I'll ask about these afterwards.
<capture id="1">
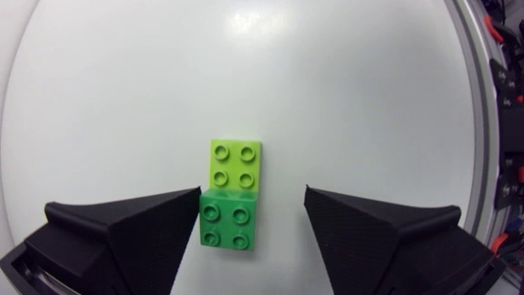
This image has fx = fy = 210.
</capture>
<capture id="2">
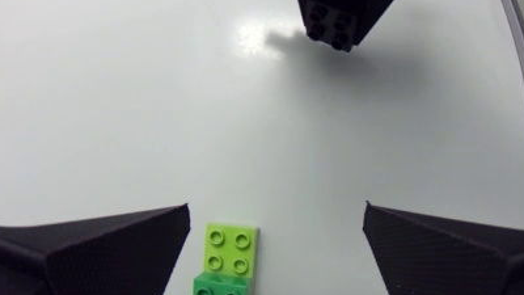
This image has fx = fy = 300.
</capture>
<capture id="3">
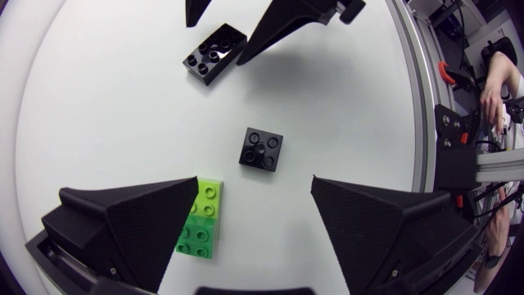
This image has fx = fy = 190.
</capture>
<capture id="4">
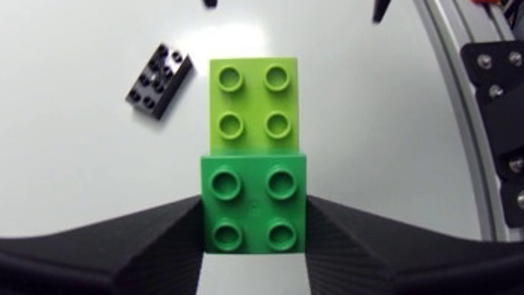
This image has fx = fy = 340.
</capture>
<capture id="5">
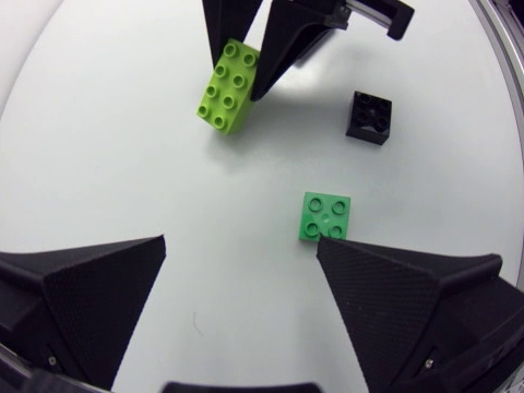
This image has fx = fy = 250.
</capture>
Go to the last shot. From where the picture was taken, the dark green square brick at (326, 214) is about 0.157 m away.
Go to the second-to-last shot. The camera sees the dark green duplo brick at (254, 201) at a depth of 0.099 m.
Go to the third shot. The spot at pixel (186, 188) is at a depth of 0.094 m.
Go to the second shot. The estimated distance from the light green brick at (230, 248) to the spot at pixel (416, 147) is 0.146 m.
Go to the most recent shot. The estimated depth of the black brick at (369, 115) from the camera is 0.163 m.
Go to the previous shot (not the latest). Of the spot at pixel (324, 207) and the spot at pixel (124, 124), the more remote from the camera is the spot at pixel (124, 124).
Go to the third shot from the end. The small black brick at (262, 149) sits 0.154 m from the camera.
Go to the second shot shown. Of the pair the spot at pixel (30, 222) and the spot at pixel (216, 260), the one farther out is the spot at pixel (30, 222).
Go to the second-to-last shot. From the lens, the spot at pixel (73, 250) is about 0.044 m away.
